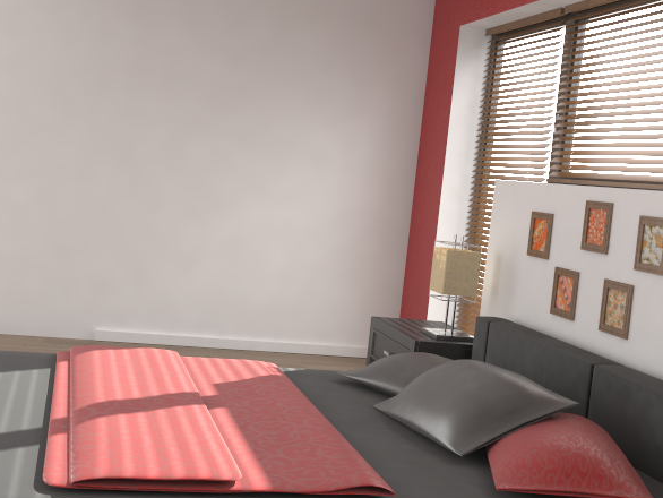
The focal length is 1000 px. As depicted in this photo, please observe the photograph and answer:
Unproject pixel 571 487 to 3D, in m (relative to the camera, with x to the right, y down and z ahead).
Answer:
(0.65, 0.64, 2.72)

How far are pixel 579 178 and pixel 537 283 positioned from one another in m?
0.66

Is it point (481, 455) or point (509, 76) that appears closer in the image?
point (481, 455)

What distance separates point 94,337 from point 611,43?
11.2 ft

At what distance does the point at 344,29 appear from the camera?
6.24 m

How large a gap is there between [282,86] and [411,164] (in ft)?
3.19

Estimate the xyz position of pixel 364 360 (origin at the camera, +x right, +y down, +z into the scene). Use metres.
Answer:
(0.21, 0.70, 6.36)

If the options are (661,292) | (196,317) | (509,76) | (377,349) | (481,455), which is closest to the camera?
(481,455)

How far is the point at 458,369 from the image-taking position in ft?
11.2

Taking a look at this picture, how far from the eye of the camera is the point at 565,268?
13.8 feet

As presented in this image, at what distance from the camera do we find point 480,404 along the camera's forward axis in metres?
3.13

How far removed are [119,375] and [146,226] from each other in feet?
8.72

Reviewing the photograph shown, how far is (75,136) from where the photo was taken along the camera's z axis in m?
5.90

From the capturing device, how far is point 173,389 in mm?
3354

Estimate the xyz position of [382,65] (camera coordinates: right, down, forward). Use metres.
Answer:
(0.33, -1.17, 6.32)

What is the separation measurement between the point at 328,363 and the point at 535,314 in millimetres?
1961

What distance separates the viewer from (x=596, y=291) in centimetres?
394

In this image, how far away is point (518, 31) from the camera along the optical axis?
220 inches

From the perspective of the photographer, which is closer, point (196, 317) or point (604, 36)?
point (604, 36)

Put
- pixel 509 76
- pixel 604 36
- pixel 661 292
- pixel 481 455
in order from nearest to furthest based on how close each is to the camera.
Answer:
pixel 481 455, pixel 661 292, pixel 604 36, pixel 509 76

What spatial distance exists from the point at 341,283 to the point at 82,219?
5.41ft

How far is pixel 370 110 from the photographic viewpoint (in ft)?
20.8

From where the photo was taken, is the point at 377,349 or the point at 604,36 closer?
the point at 604,36
